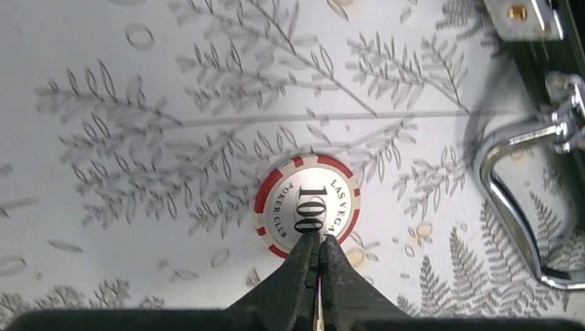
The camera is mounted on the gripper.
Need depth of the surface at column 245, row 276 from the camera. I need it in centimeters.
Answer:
14.9
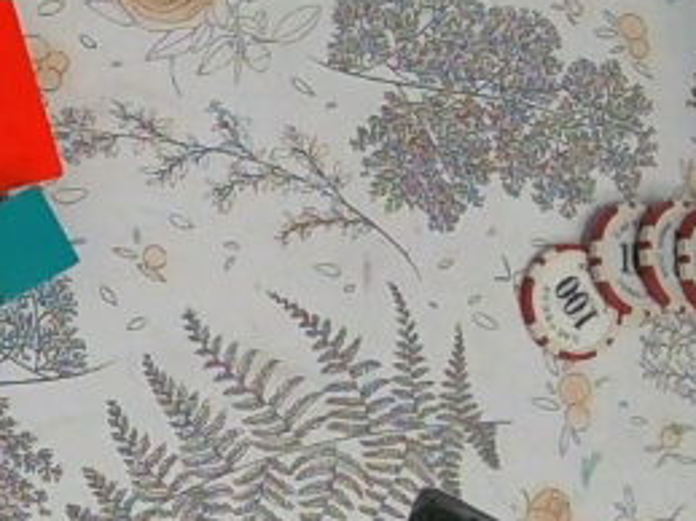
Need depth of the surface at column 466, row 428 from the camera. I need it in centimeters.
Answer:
39.7
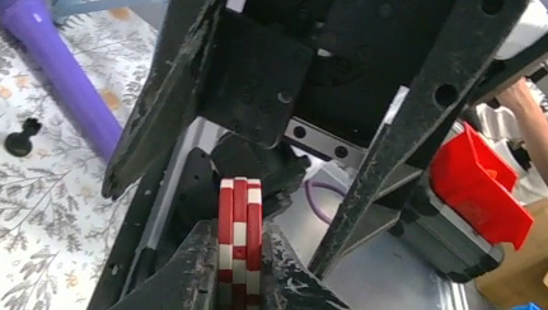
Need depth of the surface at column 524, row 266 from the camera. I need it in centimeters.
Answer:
256.0
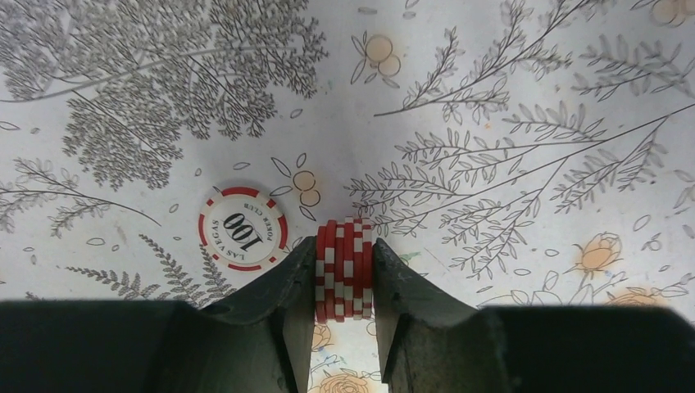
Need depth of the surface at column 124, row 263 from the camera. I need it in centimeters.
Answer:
16.7
